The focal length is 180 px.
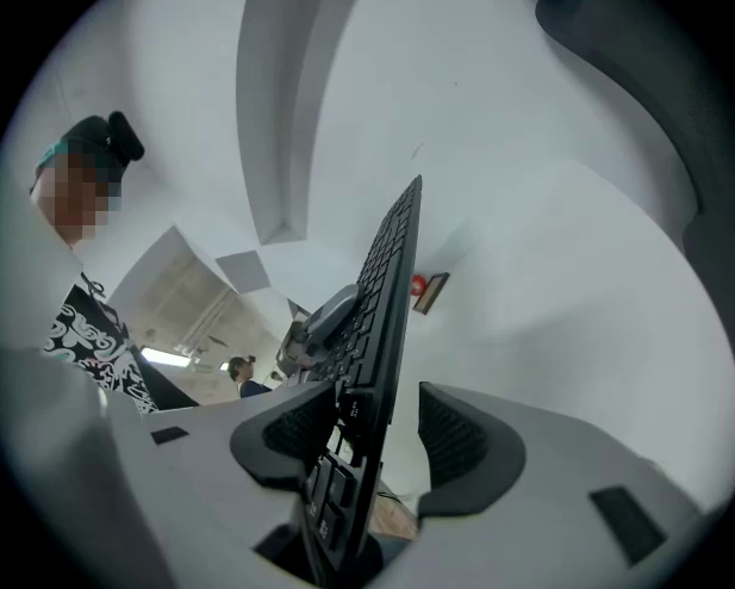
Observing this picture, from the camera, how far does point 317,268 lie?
0.899m

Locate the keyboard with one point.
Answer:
[391,284]

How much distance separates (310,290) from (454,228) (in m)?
0.803

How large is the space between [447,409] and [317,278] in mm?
945

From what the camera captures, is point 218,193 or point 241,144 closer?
point 241,144

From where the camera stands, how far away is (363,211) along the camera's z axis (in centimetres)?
56.8

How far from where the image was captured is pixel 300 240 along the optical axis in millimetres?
795

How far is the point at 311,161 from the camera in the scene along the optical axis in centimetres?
49.2

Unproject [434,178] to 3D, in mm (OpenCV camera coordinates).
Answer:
(170, -300, 401)

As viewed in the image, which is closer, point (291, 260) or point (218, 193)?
point (218, 193)

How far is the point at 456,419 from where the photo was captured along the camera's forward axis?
6.7 cm

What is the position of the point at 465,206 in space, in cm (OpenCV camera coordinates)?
(25.9, -23.4, 41.6)

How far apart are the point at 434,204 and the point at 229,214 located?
2.724 ft

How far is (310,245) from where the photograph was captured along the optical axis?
795mm

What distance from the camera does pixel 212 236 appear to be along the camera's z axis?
808mm

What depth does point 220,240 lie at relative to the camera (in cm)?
83.0

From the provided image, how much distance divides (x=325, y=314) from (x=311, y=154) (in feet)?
1.833

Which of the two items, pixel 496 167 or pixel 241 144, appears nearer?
pixel 496 167
